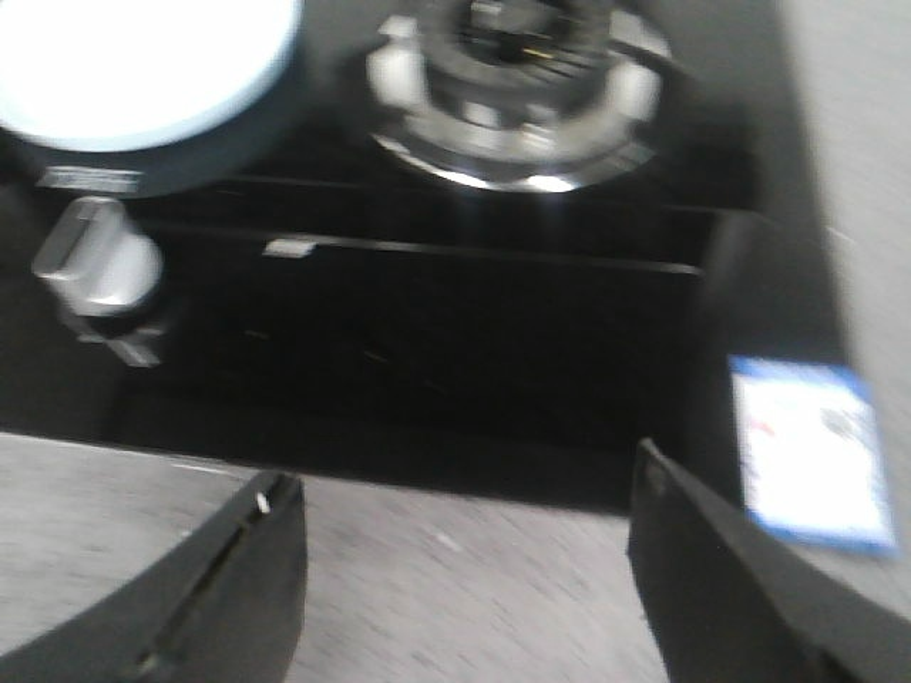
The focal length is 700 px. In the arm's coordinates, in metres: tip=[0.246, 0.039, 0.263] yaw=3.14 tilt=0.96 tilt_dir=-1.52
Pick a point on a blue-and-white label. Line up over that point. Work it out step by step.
Blue-and-white label: pixel (812, 448)
Spot straight below the gripper: (504, 664)
Error right in the picture ≈ 0.120 m
Error up in the picture ≈ 0.070 m
Picture right, in the arm's axes = (cos(yaw), sin(yaw)) = (cos(3.14), sin(3.14)) = (-1.000, 0.002)
Picture up, in the arm's axes = (-sin(yaw), cos(yaw)) = (-0.002, -1.000)
Move = error right × picture right + error up × picture up = 0.120 × (-1.000, 0.002) + 0.070 × (-0.002, -1.000) = (-0.120, -0.070) m
New position = tip + move = (0.246, 0.039) + (-0.120, -0.070) = (0.126, -0.031) m
Distance to move = √((-0.120)² + (-0.070)²) = 0.139 m
Lined up before the move (within 0.02 m)? 0.139 ≥ 0.02, so no
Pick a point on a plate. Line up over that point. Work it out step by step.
Plate: pixel (130, 59)
Spot straight below the gripper: (504, 664)
Error right in the picture ≈ -0.200 m
Error up in the picture ≈ 0.325 m
Picture right, in the arm's axes = (cos(yaw), sin(yaw)) = (cos(3.14), sin(3.14)) = (-1.000, 0.002)
Picture up, in the arm's axes = (-sin(yaw), cos(yaw)) = (-0.002, -1.000)
Move = error right × picture right + error up × picture up = -0.200 × (-1.000, 0.002) + 0.325 × (-0.002, -1.000) = (0.199, -0.325) m
New position = tip + move = (0.246, 0.039) + (0.199, -0.325) = (0.445, -0.286) m
Distance to move = √(0.199² + (-0.325)²) = 0.381 m
Lined up before the move (within 0.02 m)? 0.381 ≥ 0.02, so no
